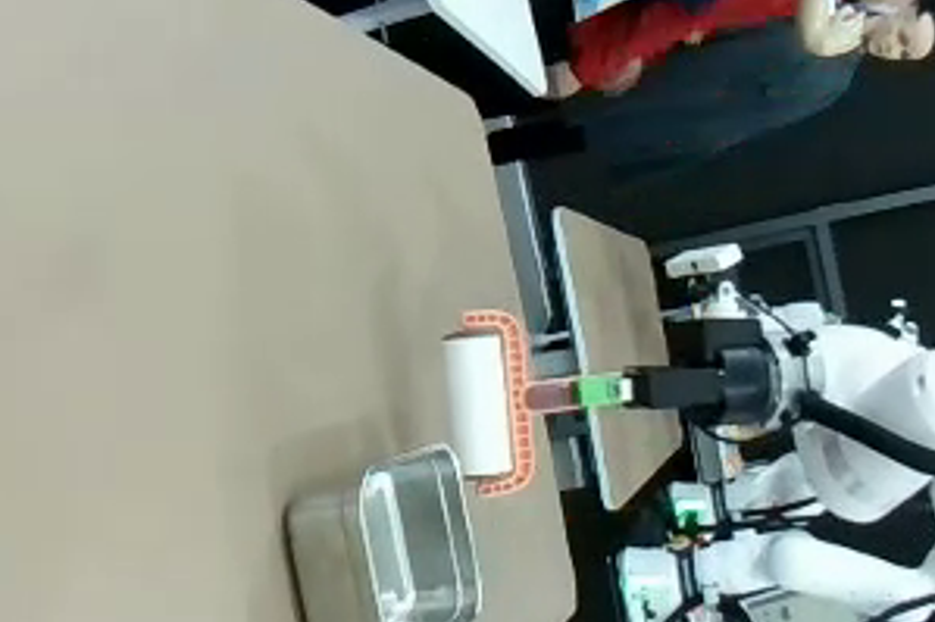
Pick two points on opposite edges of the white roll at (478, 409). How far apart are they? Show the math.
Physical size ≈ 10.3 cm
Opposite edges: (473, 332), (484, 475)
Size in pixels = √((484 - 473)² + (475 - 332)²) = 143 px
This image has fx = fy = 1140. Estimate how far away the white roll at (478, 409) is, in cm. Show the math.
Depth = focal length × physical size / size in pixels = 1140 × 10.3 / 143 = 82.1 cm
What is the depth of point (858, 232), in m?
3.865
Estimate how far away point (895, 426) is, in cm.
82.8
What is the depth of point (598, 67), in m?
2.205
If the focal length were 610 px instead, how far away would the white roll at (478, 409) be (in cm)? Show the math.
Depth = focal length × physical size / size in pixels = 610 × 10.3 / 143 = 43.9 cm
